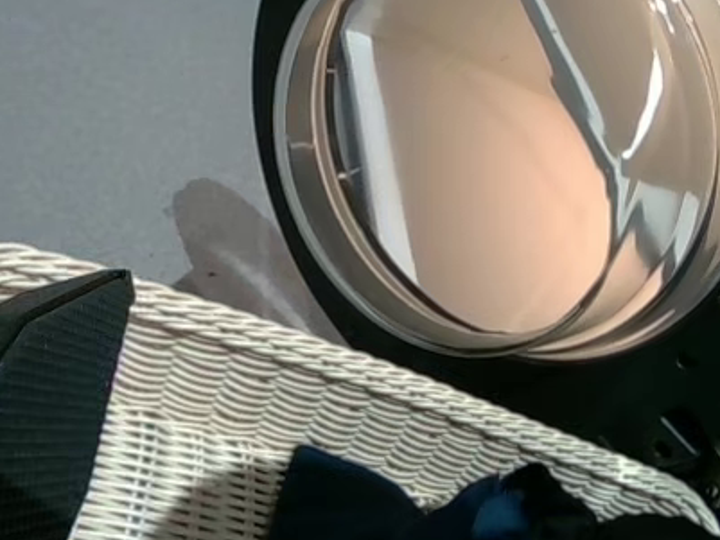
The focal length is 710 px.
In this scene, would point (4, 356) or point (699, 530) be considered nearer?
point (4, 356)

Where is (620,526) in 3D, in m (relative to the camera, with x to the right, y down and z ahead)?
(0.143, 0.141, 0.397)

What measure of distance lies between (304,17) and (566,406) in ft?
0.947

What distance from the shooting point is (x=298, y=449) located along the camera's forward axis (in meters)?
0.333

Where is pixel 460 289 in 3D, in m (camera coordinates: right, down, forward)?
(0.060, 0.011, 0.422)

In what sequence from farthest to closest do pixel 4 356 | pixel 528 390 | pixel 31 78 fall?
pixel 31 78, pixel 528 390, pixel 4 356

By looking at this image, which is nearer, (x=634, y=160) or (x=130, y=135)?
(x=634, y=160)

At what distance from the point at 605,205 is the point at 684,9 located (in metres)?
0.103

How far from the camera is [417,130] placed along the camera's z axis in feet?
1.362

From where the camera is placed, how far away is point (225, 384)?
11.79 inches

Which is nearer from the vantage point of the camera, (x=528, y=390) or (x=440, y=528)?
(x=440, y=528)

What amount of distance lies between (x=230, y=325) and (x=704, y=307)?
0.822 ft

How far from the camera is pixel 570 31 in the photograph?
1.147ft

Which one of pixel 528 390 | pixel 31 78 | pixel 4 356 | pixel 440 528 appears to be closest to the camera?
pixel 4 356

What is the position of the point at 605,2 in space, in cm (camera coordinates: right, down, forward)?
(11.9, -13.0, 33.4)

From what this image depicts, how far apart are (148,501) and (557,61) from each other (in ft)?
0.938

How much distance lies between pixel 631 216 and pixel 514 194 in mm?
63

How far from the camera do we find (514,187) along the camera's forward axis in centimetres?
39.3

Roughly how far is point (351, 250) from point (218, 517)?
18.5 cm

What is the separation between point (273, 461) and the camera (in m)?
0.336

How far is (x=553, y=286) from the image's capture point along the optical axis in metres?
0.394

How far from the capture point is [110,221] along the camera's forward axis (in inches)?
30.32

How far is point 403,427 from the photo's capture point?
0.333 m
